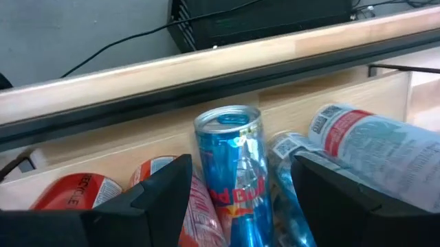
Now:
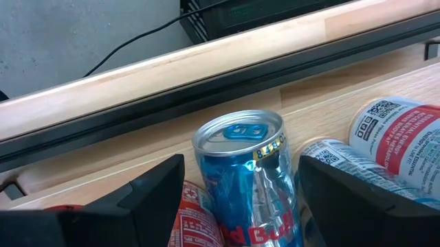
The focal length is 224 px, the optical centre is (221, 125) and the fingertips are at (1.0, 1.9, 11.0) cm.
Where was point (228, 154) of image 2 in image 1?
[222, 131]
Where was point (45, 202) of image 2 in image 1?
[55, 173]
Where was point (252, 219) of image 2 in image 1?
[236, 183]
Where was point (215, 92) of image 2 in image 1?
[208, 91]
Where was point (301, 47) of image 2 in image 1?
[277, 61]
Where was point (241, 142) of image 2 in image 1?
[231, 125]
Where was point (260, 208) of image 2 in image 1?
[243, 174]
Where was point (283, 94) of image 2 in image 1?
[260, 96]
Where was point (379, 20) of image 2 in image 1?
[335, 46]
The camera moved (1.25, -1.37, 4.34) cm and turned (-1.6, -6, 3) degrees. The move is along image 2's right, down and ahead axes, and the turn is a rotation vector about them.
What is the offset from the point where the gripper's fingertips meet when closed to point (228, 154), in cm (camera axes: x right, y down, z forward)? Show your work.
In image 1: (222, 131)
Lens distortion: small
Without the rotation = (222, 131) rotated by (1.6, 6, -3) degrees = (246, 124)
Shift in y = 124 - 154 = -30 px
Pixels from centre = 124 - 125 = -1 px
Depth = (focal length × move down - pixels from centre × move ahead) / shift = (224 × (-1.37) - (-1) × 4.34) / (-30) = (-306.88 - (-4.34)) / (-30) = -302.54 / (-30) = 10.1 cm
Right of the camera = (x - centre x) × depth / focal length = (228 - 221) × 10.1 / 224 = 0.3 cm
Down from the camera = (y - centre y) × depth / focal length = (154 - 125) × 10.1 / 224 = 1.3 cm
From the fingertips = (right, down, depth) - fingertips = (0.3, 1.3, 10.1) - (1.0, 1.9, 11.0) = (-0.7, -0.6, -0.9) cm
Is that point where the fingertips would close? yes
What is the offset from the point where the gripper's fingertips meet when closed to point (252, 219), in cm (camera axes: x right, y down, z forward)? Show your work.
In image 1: (236, 183)
Lens distortion: small
Without the rotation = (236, 183) rotated by (1.6, 6, -3) degrees = (263, 176)
Shift in y = 176 - 219 = -43 px
Pixels from centre = 176 - 125 = 51 px
Depth = (focal length × move down - pixels from centre × move ahead) / shift = (224 × (-1.37) - 51 × 4.34) / (-43) = (-306.88 - 221.34) / (-43) = -528.22 / (-43) = 12.3 cm
Right of the camera = (x - centre x) × depth / focal length = (252 - 221) × 12.3 / 224 = 1.7 cm
Down from the camera = (y - centre y) × depth / focal length = (219 - 125) × 12.3 / 224 = 5.2 cm
From the fingertips = (right, down, depth) - fingertips = (1.7, 5.2, 12.3) - (1.0, 1.9, 11.0) = (0.7, 3.3, 1.3) cm
Is that point where the fingertips would close? no
